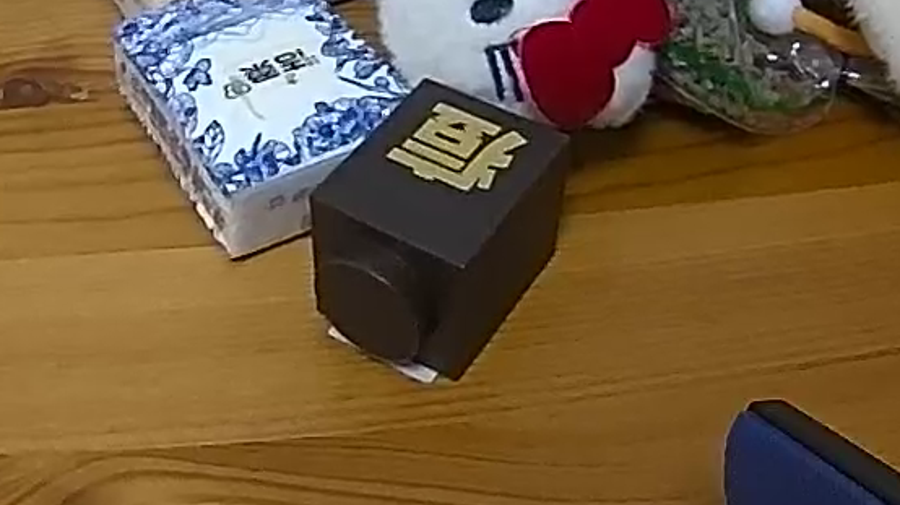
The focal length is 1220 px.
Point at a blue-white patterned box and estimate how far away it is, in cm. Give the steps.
Pixel: (255, 90)
Edge pixels: (165, 157), (356, 33)
Apparent size = √((356 − 165)² + (157 − 33)²) = 228 px
True size ≈ 4.7 cm
Distance = focal length × true size / apparent size = 1220 × 4.7 / 228 = 25.1 cm
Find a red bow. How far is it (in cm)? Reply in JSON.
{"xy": [571, 60], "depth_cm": 22.1}
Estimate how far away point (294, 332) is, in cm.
22.3
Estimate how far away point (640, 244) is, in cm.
23.7
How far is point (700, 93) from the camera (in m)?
0.244
